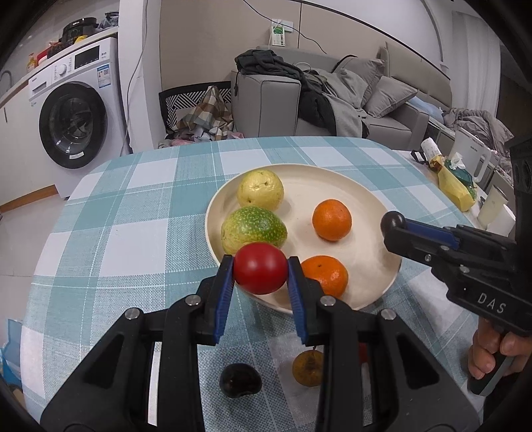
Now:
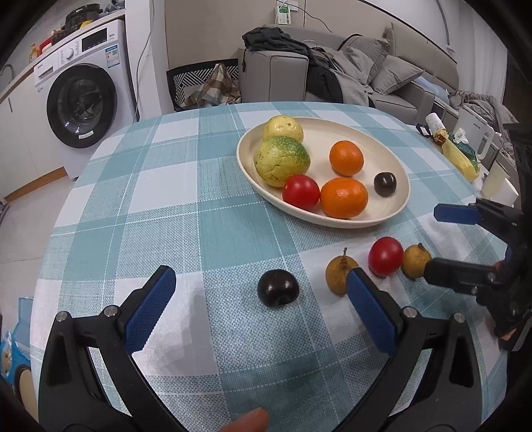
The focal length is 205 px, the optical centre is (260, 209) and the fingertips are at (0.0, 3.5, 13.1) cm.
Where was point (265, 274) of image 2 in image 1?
[228, 367]
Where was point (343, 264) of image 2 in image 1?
[310, 365]
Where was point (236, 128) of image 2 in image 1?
[214, 174]
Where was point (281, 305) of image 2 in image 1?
[243, 395]
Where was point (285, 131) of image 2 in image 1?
[261, 192]
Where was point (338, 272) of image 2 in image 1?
[304, 371]
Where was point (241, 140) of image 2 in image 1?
[214, 198]
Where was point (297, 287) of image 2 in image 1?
[260, 382]
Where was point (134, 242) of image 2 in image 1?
[105, 310]
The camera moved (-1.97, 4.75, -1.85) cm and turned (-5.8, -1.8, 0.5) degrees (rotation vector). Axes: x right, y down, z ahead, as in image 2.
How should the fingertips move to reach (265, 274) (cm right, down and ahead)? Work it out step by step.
Same point in image 1: (228, 367)
Lens distortion: too large to triangulate
Estimated depth: about 12.3 cm
Right of the camera = (x - centre x) * depth / focal length = (265 - 260) * 12.3 / 205 = 0.3 cm
Down from the camera = (y - centre y) * depth / focal length = (274 - 209) * 12.3 / 205 = 3.9 cm
Offset = (right, down, depth) - fingertips = (0.3, 3.9, 12.3) - (0.0, 3.5, 13.1) = (0.3, 0.4, -0.8) cm
If I closed now, would that point be between the fingertips? yes
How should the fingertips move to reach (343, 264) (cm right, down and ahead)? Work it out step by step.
Same point in image 1: (310, 365)
Lens distortion: too large to triangulate
Estimated depth: about 12.1 cm
Right of the camera: about 5.4 cm
Down from the camera: about 3.6 cm
Offset = (right, down, depth) - fingertips = (5.4, 3.6, 12.1) - (0.0, 3.5, 13.1) = (5.4, 0.1, -1.0) cm
If I closed now, would that point be between the fingertips? no
